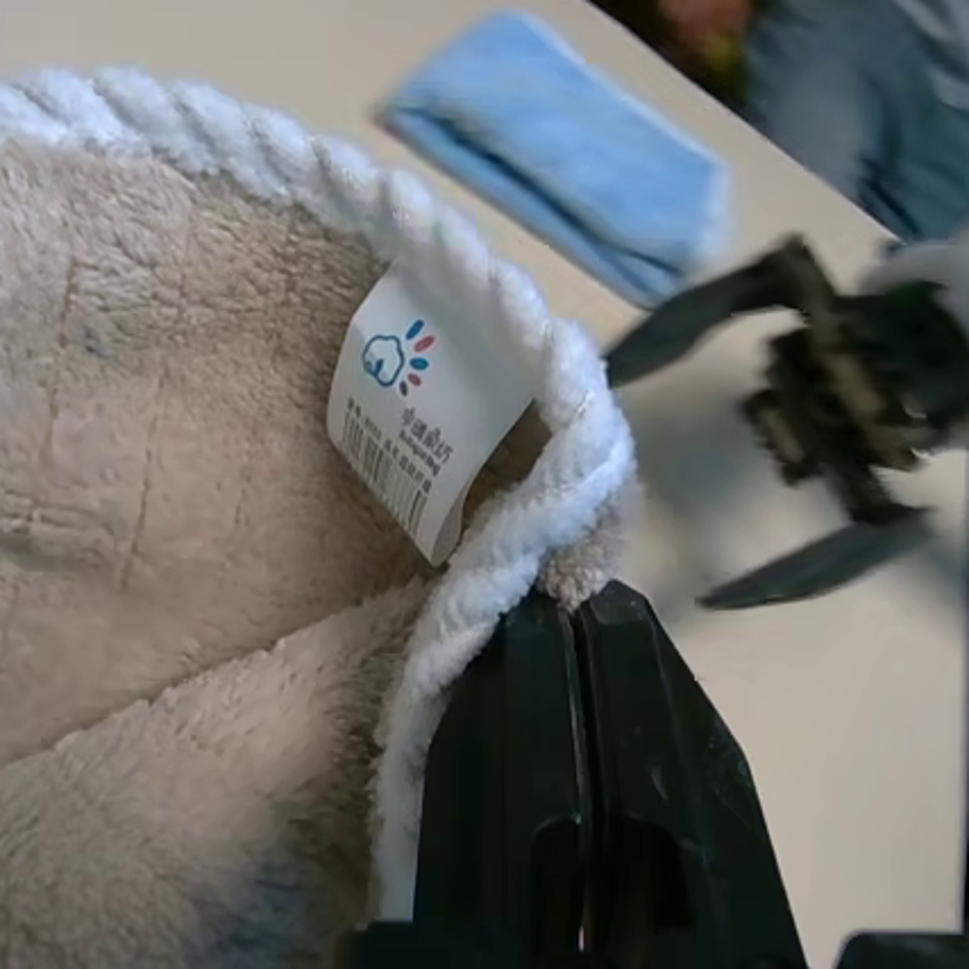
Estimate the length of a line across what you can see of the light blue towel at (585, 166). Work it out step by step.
Real size ≈ 16.0 cm
Endpoints: (437, 55), (704, 255)
Size in the image = √((704 - 437)² + (255 - 55)²) = 334 px
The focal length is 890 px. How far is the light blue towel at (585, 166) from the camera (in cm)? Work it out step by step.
Distance = focal length × real size / size in the image = 890 × 16.0 / 334 = 42.6 cm
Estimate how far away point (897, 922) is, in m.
0.280
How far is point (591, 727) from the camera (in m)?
0.087
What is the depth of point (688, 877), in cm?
7.0
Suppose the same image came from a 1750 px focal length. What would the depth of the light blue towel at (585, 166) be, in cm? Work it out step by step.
Distance = focal length × real size / size in the image = 1750 × 16.0 / 334 = 83.8 cm
